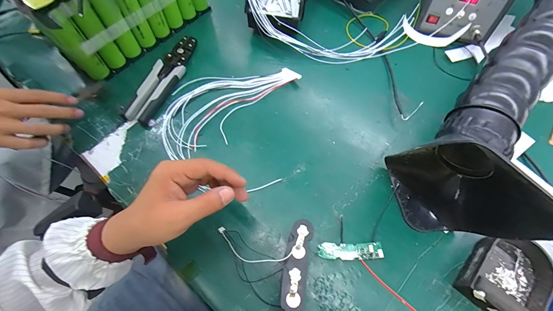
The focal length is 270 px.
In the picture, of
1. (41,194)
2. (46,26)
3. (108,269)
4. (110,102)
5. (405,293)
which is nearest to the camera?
(108,269)

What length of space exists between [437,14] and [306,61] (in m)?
0.258

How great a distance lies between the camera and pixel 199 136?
421 mm

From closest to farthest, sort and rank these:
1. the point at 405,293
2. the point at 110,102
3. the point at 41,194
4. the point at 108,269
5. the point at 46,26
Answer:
the point at 108,269 → the point at 405,293 → the point at 46,26 → the point at 110,102 → the point at 41,194

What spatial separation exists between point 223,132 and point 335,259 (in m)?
0.246

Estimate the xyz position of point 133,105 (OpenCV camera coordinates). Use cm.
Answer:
(-22.8, -8.0, 42.5)

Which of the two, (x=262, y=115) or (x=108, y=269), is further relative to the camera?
(x=262, y=115)

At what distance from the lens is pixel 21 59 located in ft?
1.632

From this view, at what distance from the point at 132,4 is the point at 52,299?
0.437 m

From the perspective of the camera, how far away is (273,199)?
37.7cm

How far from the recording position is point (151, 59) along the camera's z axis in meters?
0.491

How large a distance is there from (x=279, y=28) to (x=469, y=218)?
0.427m

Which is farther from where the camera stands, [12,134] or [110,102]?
[110,102]

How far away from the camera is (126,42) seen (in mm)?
465

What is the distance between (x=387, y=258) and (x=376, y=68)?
324mm

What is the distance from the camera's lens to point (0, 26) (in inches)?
19.01

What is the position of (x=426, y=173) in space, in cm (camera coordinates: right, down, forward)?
(20.2, 2.5, 36.2)

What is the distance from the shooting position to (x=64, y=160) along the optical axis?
63.3 centimetres

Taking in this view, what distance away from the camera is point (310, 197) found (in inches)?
14.99

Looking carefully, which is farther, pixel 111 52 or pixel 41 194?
pixel 41 194

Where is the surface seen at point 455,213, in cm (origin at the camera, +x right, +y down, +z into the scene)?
(23.1, 7.4, 34.6)

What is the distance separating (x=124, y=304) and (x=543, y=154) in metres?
0.704

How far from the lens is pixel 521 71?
334 millimetres
